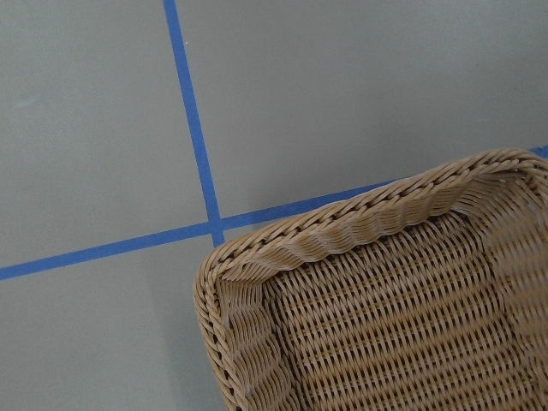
Any idea how far the spot at (36, 77) is from the spot at (11, 228) in m?
=> 0.135
Estimate the distance between the camera and the spot at (180, 324). (Unit: m)
=> 0.324
depth check: the spot at (11, 228) beyond the spot at (262, 385)? (Y/N)
=> Y
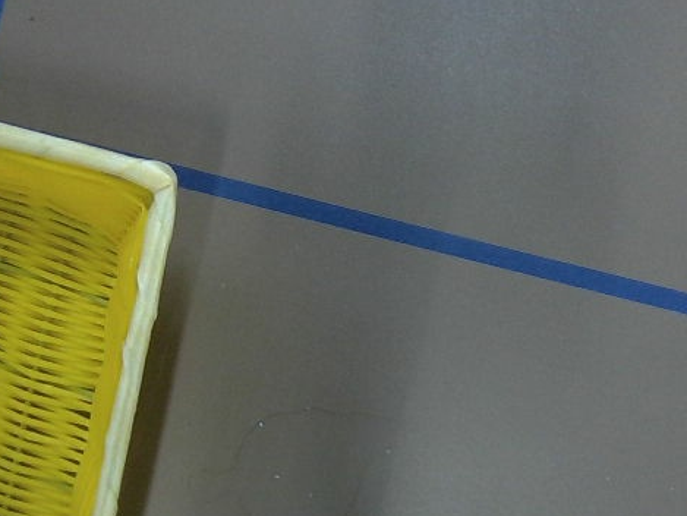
Any idea how far the spot at (72, 98) is from the spot at (195, 321) in m?
=> 0.125
Estimate the distance between the camera and the spot at (151, 444). (Unit: m)
=> 0.333
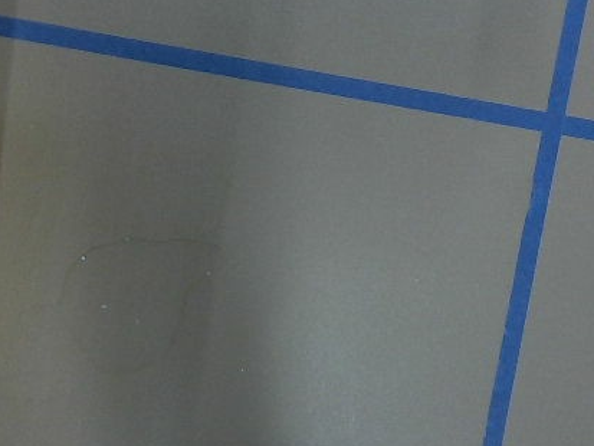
Any idea how far the spot at (502, 406) is from the spot at (532, 432) in m?
=> 0.022
Estimate the distance between the camera and the spot at (263, 158). (Unit: m)
=> 0.336
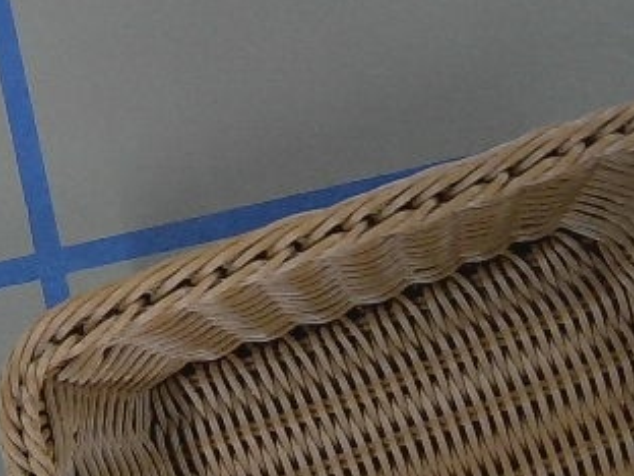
Any idea how far the spot at (338, 287) is from the spot at (456, 389) in m?
=> 0.057
Estimate the distance between the camera and the spot at (456, 389). (Unit: m)
=> 0.333
